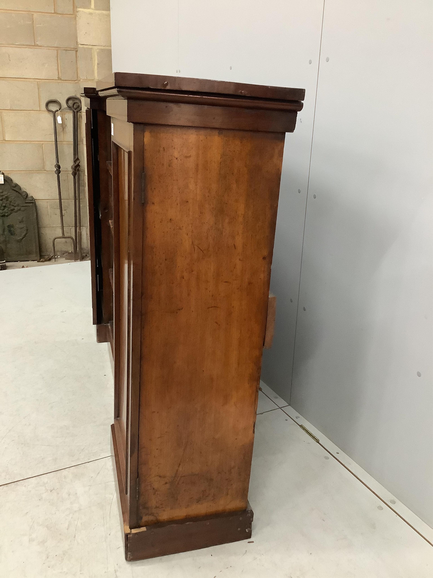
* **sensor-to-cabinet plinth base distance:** 1.55 metres
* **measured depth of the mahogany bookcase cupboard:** 1.38 metres
